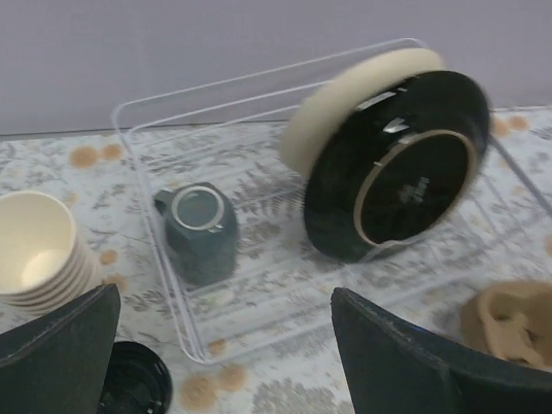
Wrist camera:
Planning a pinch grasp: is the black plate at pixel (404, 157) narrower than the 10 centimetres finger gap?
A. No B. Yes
A. No
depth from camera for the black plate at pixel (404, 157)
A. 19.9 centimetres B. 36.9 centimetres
B. 36.9 centimetres
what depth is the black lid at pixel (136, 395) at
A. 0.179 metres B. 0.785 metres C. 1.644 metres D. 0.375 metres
D. 0.375 metres
